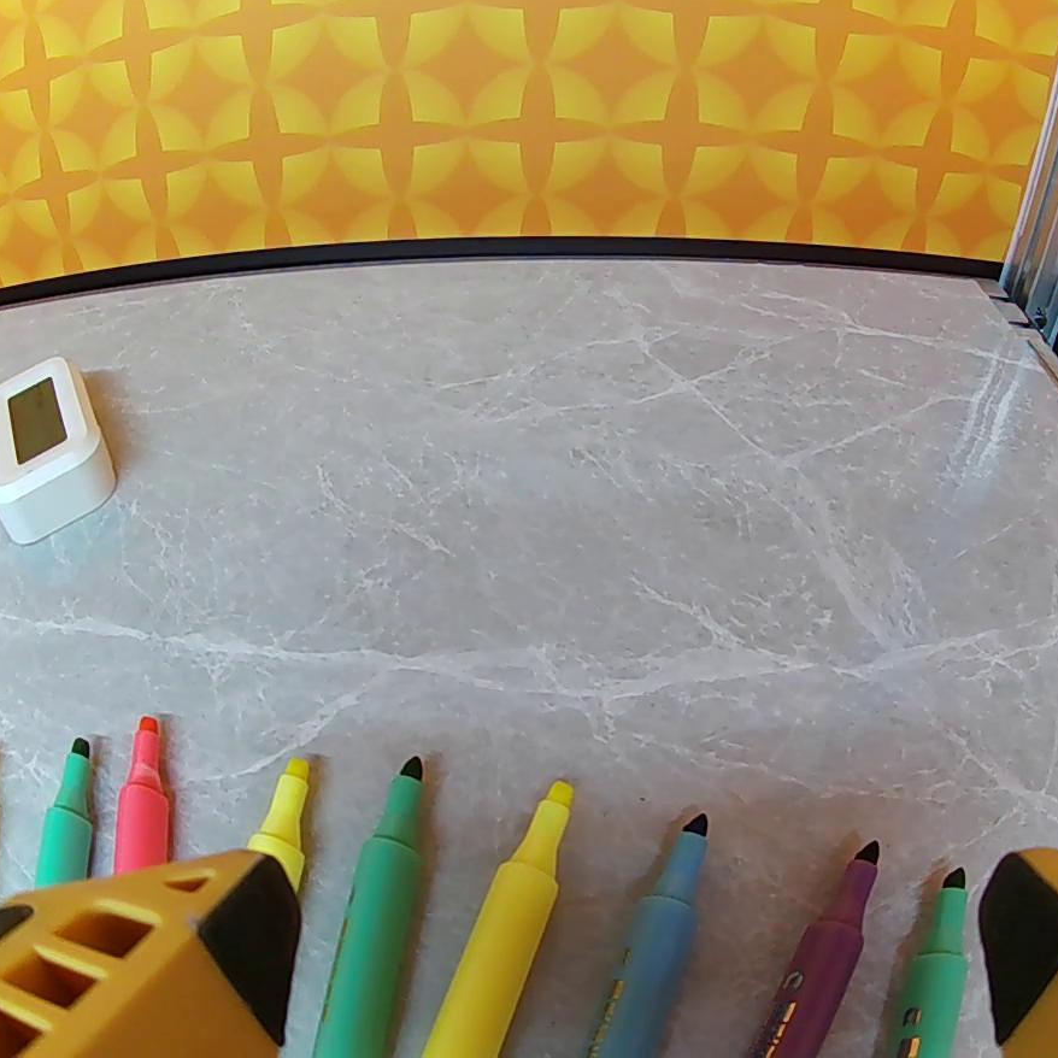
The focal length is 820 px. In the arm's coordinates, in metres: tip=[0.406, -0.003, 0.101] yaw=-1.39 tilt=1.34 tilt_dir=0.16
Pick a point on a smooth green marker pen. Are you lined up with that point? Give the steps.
Smooth green marker pen: pixel (369, 952)
Where the gripper would land if lowered straight down: (597, 1018)
Gap right in the image ≈ -0.051 m
Gap up in the image ≈ 0.010 m
Image right, in the arm's axes = (cos(yaw), sin(yaw)) = (cos(-1.39), sin(-1.39)) = (0.180, -0.984)
Image up, in the arm's axes = (-sin(yaw), cos(yaw)) = (0.984, 0.180)
Move = gap right · image right + gap up · image up = -0.051 · (0.180, -0.984) + 0.010 · (0.984, 0.180) = (0.001, 0.052) m
Target = tip + move = (0.406, -0.003) + (0.001, 0.052) = (0.407, 0.049) m
Distance to move = √(0.001² + 0.052²) = 0.052 m
Lined up (within 0.02 m)? 0.052 ≥ 0.02, so no
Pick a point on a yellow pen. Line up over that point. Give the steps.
Yellow pen: pixel (476, 1012)
Where the gripper would land if lowered straight down: (597, 1018)
Gap right in the image ≈ -0.026 m
Gap up in the image ≈ -0.001 m
Image right, in the arm's axes = (cos(yaw), sin(yaw)) = (cos(-1.39), sin(-1.39)) = (0.180, -0.984)
Image up, in the arm's axes = (-sin(yaw), cos(yaw)) = (0.984, 0.180)
Move = gap right · image right + gap up · image up = -0.026 · (0.180, -0.984) + (-0.001) · (0.984, 0.180) = (-0.006, 0.025) m
Target = tip + move = (0.406, -0.003) + (-0.006, 0.025) = (0.400, 0.022) m
Distance to move = √((-0.006)² + 0.025²) = 0.026 m
Lined up before the move (within 0.02 m)? 0.026 ≥ 0.02, so no
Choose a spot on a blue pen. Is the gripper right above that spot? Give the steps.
Blue pen: pixel (658, 944)
Where the gripper would land if lowered straight down: (597, 1018)
Gap right in the image ≈ 0.013 m
Gap up in the image ≈ 0.018 m
Image right, in the arm's axes = (cos(yaw), sin(yaw)) = (cos(-1.39), sin(-1.39)) = (0.180, -0.984)
Image up, in the arm's axes = (-sin(yaw), cos(yaw)) = (0.984, 0.180)
Move = gap right · image right + gap up · image up = 0.013 · (0.180, -0.984) + 0.018 · (0.984, 0.180) = (0.020, -0.010) m
Target = tip + move = (0.406, -0.003) + (0.020, -0.010) = (0.426, -0.013) m
Distance to move = √(0.020² + (-0.010)²) = 0.022 m
Lined up (within 0.02 m)? 0.022 ≥ 0.02, so no
